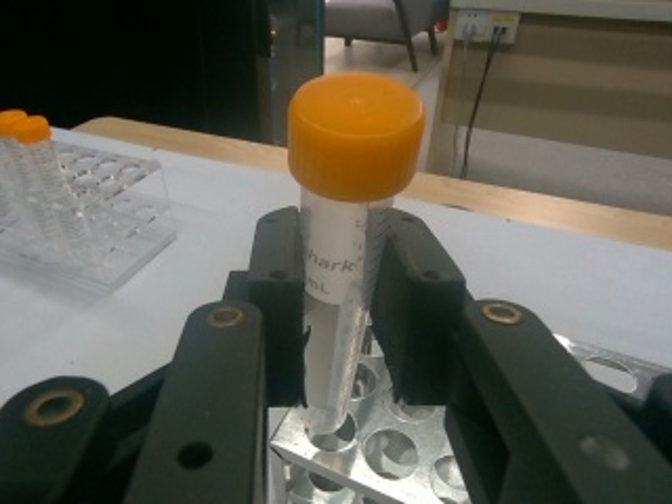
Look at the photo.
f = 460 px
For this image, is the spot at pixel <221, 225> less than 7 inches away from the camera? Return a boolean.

false

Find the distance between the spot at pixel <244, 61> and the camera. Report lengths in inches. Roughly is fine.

58 inches

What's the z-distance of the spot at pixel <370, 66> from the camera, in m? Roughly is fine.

3.41 meters

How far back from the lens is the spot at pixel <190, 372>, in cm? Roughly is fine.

6 centimeters

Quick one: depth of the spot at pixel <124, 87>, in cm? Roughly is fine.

120 centimeters

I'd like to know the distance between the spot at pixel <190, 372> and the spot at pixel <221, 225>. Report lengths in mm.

358 millimeters

